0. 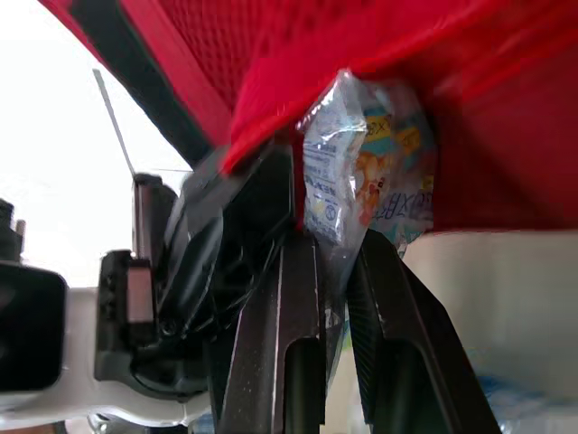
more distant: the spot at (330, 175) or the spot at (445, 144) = spot at (445, 144)
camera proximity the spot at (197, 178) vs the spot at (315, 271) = spot at (315, 271)
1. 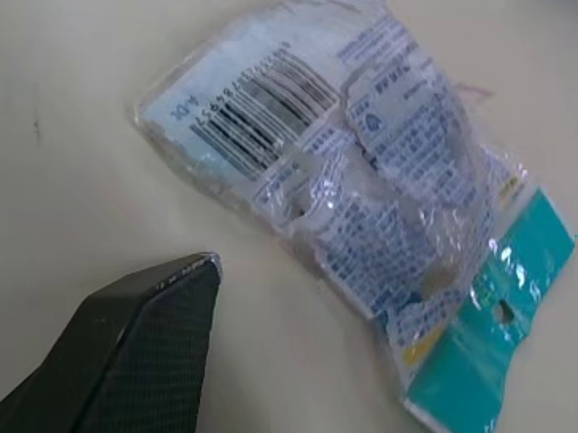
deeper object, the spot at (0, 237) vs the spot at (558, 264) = spot at (558, 264)
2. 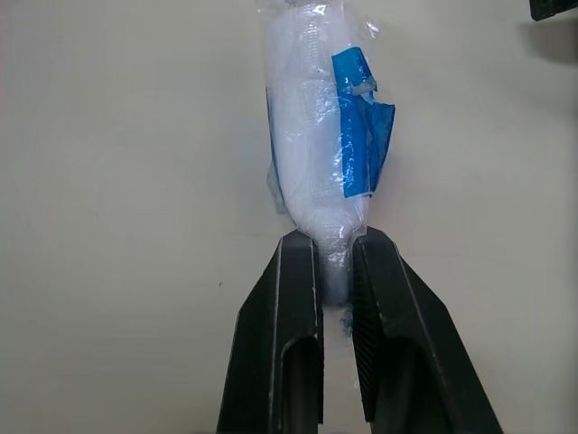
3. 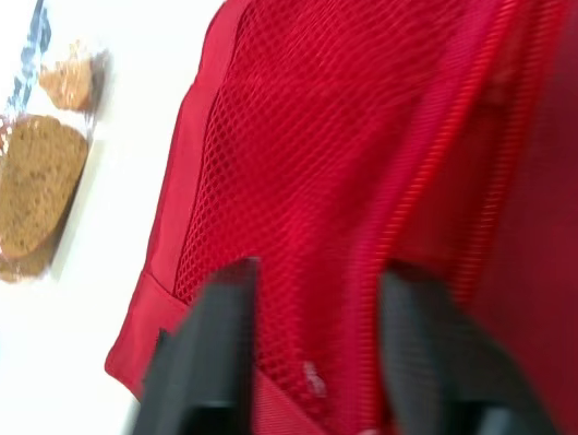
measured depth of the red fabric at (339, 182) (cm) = 12
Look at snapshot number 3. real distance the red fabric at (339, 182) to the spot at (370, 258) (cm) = 3
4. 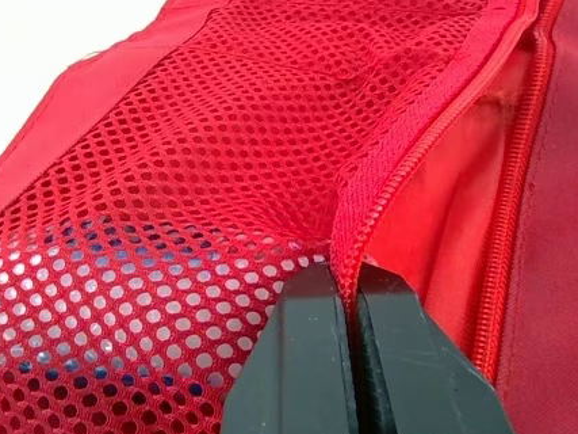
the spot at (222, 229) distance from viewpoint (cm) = 11
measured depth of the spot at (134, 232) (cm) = 10
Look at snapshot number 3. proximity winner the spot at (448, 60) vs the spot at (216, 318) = spot at (216, 318)
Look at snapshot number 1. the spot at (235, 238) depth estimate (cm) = 11
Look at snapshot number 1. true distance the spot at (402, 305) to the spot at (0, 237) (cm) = 7
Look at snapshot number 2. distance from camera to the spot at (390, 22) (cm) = 13
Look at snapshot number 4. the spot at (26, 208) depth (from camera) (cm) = 12
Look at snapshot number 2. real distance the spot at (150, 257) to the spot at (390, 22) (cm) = 12
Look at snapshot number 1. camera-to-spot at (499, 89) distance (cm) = 16
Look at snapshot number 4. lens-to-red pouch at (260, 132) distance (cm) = 13
